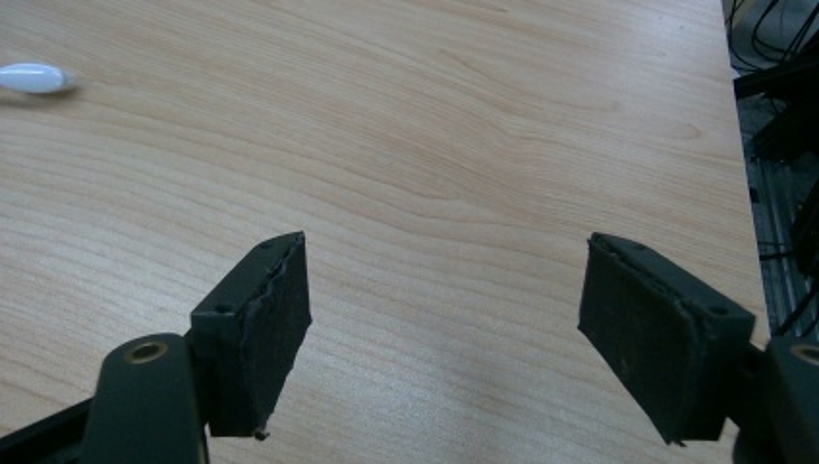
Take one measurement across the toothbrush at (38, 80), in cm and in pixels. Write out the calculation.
Actual span ≈ 1.3 cm
Edges: (38, 62), (38, 93)
Span in pixels = 93 − 62 = 31 px
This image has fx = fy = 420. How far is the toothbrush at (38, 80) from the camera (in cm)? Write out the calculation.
Depth = focal length × actual span ÷ span in pixels = 420 × 1.3 ÷ 31 = 17.6 cm
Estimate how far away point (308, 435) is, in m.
0.122
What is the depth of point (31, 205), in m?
0.154
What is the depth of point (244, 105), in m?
0.192
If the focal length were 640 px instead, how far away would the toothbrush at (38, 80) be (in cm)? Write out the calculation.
Depth = focal length × actual span ÷ span in pixels = 640 × 1.3 ÷ 31 = 26.8 cm
